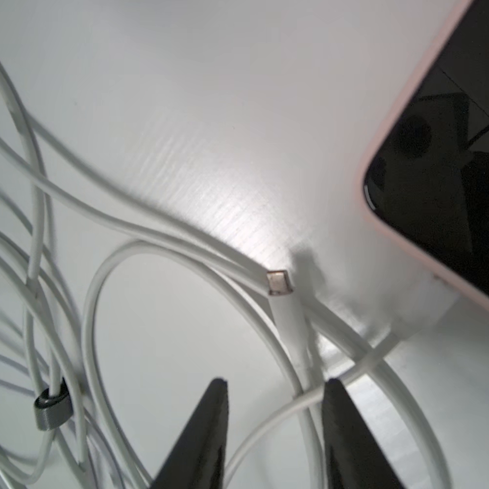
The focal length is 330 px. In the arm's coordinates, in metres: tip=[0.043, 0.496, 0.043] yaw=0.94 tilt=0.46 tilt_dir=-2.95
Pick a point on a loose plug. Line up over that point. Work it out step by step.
Loose plug: at (278, 283)
Spot straight below the gripper: (301, 345)
Error right in the image ≈ -0.008 m
Error up in the image ≈ 0.021 m
Image right, in the arm's axes = (cos(yaw), sin(yaw)) = (cos(0.94), sin(0.94)) = (0.590, 0.808)
Image up, in the arm's axes = (-sin(yaw), cos(yaw)) = (-0.808, 0.590)
Move = error right × image right + error up × image up = -0.008 × (0.590, 0.808) + 0.021 × (-0.808, 0.590) = (-0.022, 0.006) m
Goal = tip + move = (0.043, 0.496) + (-0.022, 0.006) = (0.021, 0.502) m
Length of the move = √((-0.022)² + 0.006²) = 0.023 m
Lined up before moving (within 0.02 m)? 0.023 ≥ 0.02, so no
